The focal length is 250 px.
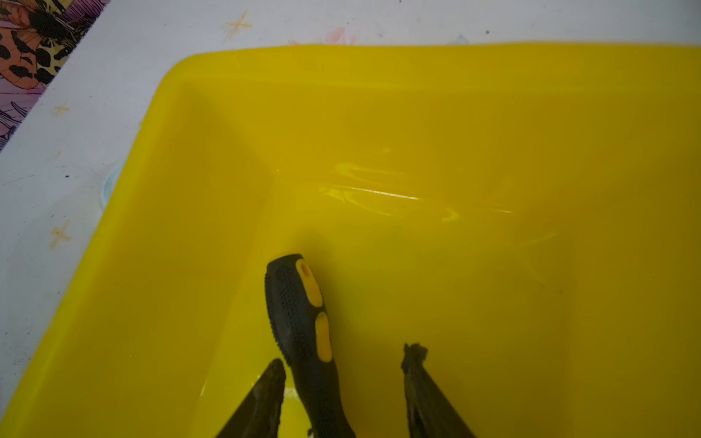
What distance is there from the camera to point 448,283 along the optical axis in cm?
11.4

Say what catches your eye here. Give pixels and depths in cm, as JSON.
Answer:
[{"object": "screwdriver", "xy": [300, 322], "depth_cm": 10.5}, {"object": "bin", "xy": [493, 75], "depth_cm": 6.6}]

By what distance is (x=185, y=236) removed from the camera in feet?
0.356

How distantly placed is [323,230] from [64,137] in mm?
290

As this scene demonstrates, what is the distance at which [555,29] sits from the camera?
0.145 m

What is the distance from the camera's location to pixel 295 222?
0.464 feet

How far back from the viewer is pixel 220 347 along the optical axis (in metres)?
0.135

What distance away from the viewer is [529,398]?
95 millimetres

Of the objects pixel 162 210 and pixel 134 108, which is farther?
pixel 134 108

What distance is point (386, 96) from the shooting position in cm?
7.6

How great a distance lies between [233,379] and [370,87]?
14.2cm

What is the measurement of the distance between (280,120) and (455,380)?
0.125 m

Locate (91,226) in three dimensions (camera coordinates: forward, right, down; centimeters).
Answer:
(19.0, -19.6, -0.2)

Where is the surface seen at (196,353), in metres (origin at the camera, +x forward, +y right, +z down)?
(0.124, -0.075, 0.059)

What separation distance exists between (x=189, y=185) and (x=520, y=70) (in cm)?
12.1

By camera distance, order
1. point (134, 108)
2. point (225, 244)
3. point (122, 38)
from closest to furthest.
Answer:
1. point (225, 244)
2. point (134, 108)
3. point (122, 38)

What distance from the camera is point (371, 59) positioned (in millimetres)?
74

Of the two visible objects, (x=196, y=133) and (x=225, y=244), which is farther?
(x=225, y=244)
